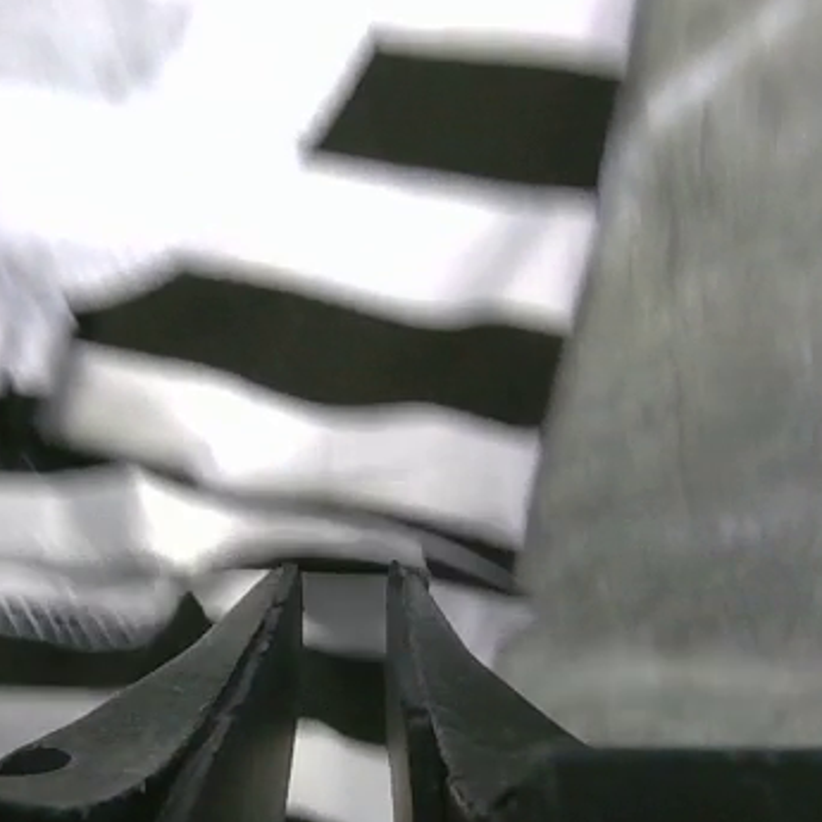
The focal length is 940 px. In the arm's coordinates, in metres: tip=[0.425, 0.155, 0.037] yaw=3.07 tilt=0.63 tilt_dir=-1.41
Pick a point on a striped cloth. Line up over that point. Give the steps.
Striped cloth: at (72, 268)
Going straight down, the gripper lands at: (356, 564)
Error right in the picture ≈ -0.052 m
Error up in the picture ≈ 0.049 m
Picture right, in the arm's axes = (cos(yaw), sin(yaw)) = (cos(3.07), sin(3.07)) = (-0.997, 0.072)
Picture up, in the arm's axes = (-sin(yaw), cos(yaw)) = (-0.072, -0.997)
Move = error right × picture right + error up × picture up = -0.052 × (-0.997, 0.072) + 0.049 × (-0.072, -0.997) = (0.048, -0.053) m
Goal = tip + move = (0.425, 0.155) + (0.048, -0.053) = (0.473, 0.102) m
Length of the move = √(0.048² + (-0.053)²) = 0.072 m
Already lined up (within 0.02 m)? 0.072 ≥ 0.02, so no
